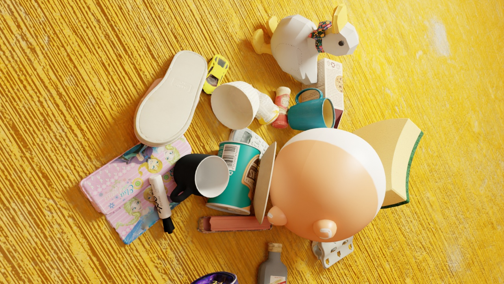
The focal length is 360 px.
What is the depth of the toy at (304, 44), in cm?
91.7
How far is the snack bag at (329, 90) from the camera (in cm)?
101.5
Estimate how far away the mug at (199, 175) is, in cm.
74.2
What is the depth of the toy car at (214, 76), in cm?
87.3
